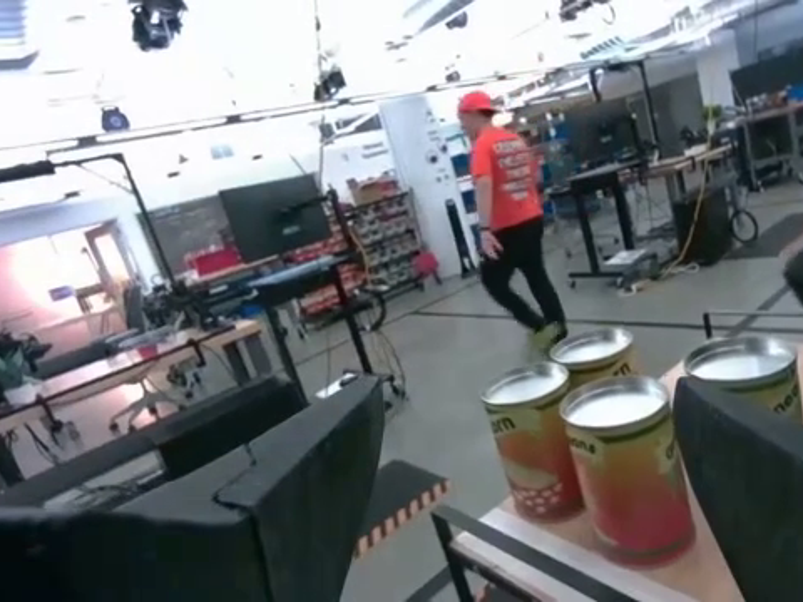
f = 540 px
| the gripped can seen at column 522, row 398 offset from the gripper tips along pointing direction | 9.3 inches |
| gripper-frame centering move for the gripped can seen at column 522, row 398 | right: 0.7 inches, then down: 5.3 inches |
